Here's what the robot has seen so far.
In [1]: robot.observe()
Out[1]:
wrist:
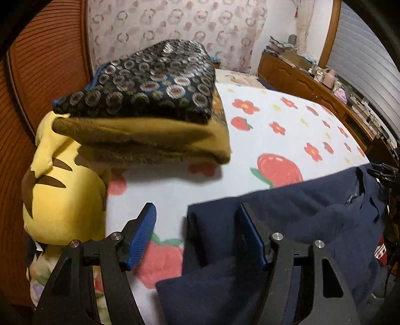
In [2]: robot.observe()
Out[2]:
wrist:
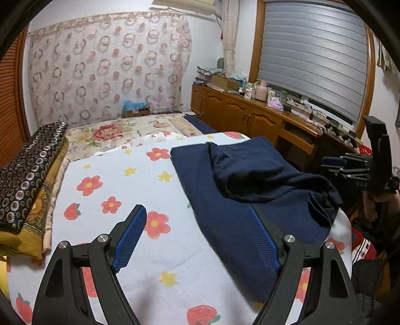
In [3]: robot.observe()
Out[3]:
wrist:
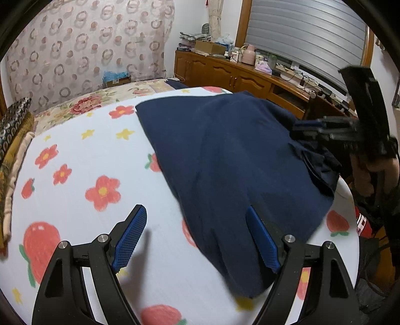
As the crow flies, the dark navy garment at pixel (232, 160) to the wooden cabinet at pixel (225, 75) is 1451 mm.
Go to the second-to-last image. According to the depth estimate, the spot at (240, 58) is 1619 mm from the camera.
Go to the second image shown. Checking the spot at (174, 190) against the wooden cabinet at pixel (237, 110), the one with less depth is the spot at (174, 190).
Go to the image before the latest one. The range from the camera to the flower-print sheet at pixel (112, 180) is 253 mm.
